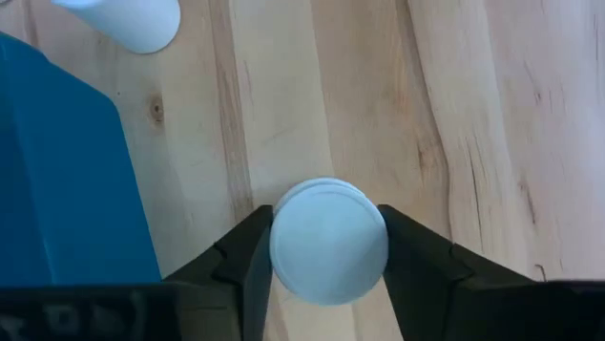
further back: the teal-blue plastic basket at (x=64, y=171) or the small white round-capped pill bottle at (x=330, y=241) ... teal-blue plastic basket
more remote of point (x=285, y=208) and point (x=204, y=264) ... point (x=285, y=208)
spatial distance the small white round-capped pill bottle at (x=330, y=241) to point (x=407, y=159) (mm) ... 89
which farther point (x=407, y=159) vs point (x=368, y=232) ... point (x=407, y=159)
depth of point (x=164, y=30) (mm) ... 162
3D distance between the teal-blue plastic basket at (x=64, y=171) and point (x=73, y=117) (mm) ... 28
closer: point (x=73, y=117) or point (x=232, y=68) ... point (x=73, y=117)
